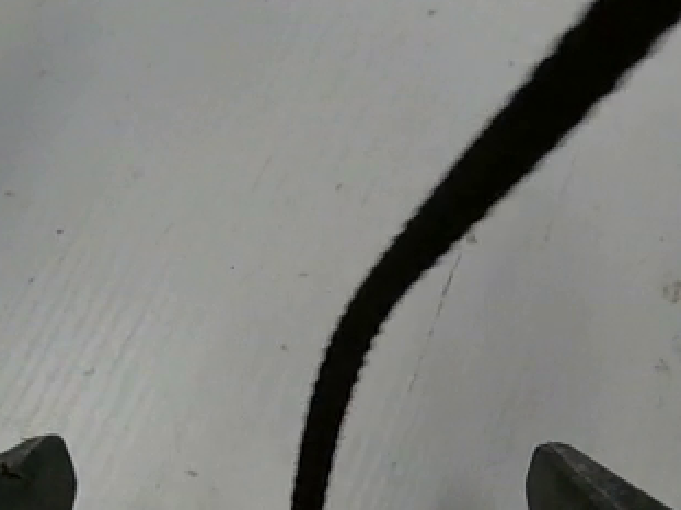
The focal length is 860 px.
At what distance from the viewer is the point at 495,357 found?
0.191 metres

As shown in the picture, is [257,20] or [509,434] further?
[257,20]

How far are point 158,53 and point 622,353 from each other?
14.1 cm

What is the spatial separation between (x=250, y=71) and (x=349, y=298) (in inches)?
2.84

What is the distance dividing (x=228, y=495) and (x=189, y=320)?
42mm

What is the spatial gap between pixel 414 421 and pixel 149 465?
5.7 cm

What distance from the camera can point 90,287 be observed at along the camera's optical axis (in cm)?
19.9

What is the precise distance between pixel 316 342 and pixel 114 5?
0.116 metres

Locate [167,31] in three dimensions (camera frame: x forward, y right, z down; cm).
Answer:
(23.9, -4.7, -5.9)

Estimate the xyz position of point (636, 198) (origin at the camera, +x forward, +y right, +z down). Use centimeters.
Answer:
(21.4, 7.2, -1.3)

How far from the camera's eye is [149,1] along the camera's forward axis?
24.5cm

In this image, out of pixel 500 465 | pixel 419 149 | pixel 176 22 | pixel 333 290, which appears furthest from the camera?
pixel 176 22

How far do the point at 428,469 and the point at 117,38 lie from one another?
0.143m

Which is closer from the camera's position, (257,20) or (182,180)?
(182,180)

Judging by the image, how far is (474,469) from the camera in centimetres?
17.7

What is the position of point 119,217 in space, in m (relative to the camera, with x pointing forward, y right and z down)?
(0.209, -0.053, -0.009)

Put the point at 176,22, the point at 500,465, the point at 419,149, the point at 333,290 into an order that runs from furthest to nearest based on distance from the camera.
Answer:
1. the point at 176,22
2. the point at 419,149
3. the point at 333,290
4. the point at 500,465

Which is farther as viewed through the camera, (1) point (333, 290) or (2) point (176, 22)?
(2) point (176, 22)

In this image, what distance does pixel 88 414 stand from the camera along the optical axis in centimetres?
18.2

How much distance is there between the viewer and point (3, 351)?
19.0cm

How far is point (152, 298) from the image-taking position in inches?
7.77

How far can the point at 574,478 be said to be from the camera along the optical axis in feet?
0.399

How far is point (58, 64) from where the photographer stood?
23.3cm
